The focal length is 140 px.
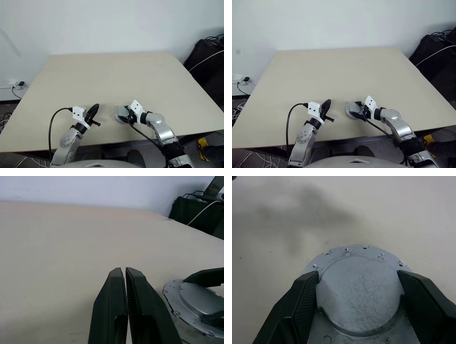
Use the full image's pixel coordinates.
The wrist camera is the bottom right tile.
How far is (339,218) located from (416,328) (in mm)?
146

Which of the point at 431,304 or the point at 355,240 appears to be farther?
the point at 355,240

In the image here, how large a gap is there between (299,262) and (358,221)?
0.089 m

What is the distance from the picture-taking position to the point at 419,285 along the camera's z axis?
0.071 m

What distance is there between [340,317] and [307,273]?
3.5 centimetres

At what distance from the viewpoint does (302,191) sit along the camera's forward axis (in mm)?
219

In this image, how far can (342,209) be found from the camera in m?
0.190

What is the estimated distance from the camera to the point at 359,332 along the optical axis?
76 mm

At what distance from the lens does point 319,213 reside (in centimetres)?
18.7

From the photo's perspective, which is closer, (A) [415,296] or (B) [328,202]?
(A) [415,296]

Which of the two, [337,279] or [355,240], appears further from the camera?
[355,240]

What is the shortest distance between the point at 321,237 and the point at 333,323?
0.106 m

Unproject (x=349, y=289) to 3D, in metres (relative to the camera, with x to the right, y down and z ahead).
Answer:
(0.005, 0.020, 0.090)

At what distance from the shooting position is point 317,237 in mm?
162

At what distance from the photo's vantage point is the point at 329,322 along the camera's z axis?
82 mm

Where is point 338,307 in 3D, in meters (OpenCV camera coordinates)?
(-0.002, 0.029, 0.083)

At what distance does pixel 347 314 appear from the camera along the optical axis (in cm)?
8.1
